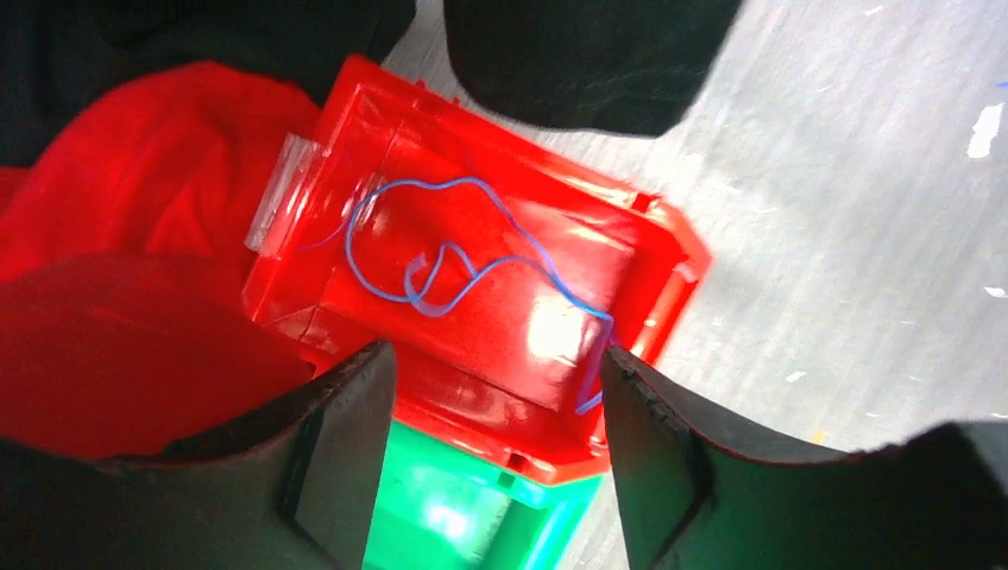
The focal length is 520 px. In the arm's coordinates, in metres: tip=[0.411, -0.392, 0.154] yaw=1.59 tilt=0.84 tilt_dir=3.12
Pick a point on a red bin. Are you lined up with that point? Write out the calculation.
Red bin: pixel (666, 273)
Spot straight below the gripper: (489, 313)
Gap right in the picture ≈ 0.081 m
Gap up in the picture ≈ 0.020 m
Picture right, in the arm's axes = (cos(yaw), sin(yaw)) = (cos(1.59), sin(1.59)) = (-0.019, 1.000)
Picture up, in the arm's axes = (-sin(yaw), cos(yaw)) = (-1.000, -0.019)
Move = gap right × picture right + gap up × picture up = 0.081 × (-0.019, 1.000) + 0.020 × (-1.000, -0.019) = (-0.022, 0.081) m
Goal = tip + move = (0.411, -0.392) + (-0.022, 0.081) = (0.389, -0.311) m
Distance to move = √((-0.022)² + 0.081²) = 0.084 m
Lined up (within 0.02 m)? 0.084 ≥ 0.02, so no
